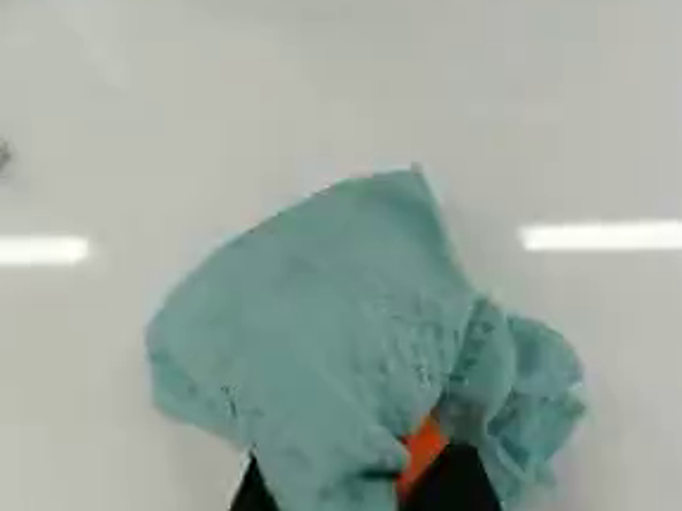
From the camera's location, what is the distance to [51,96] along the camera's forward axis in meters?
0.299

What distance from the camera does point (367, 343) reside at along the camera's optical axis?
0.116 m

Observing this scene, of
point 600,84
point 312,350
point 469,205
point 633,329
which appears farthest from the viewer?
point 600,84

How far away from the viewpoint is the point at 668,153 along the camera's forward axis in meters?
0.274

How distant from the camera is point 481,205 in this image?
266 mm

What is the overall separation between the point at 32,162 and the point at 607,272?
0.899 ft

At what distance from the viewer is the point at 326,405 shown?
110mm

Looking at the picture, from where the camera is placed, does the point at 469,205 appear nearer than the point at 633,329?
No

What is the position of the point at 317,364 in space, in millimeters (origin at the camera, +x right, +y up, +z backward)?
(-5, -22, -113)

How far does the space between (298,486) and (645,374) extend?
18.7 cm

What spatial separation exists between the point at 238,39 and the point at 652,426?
0.268 metres

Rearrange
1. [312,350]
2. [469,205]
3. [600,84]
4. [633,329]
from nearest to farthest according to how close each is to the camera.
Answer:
[312,350]
[633,329]
[469,205]
[600,84]

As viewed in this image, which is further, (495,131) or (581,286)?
(495,131)

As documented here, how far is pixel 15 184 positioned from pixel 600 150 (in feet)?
0.913

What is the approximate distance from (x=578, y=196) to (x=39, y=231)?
0.250 m

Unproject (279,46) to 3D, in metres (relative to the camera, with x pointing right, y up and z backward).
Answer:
(-0.031, 0.104, -0.305)

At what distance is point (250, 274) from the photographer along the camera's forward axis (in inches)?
4.95

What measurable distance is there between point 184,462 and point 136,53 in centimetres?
20.6

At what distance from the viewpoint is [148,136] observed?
288 millimetres

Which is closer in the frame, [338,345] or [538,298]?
[338,345]

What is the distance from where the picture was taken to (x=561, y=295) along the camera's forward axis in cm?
24.8

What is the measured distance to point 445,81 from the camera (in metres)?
0.293

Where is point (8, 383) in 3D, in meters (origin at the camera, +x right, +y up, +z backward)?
(-0.144, -0.056, -0.242)
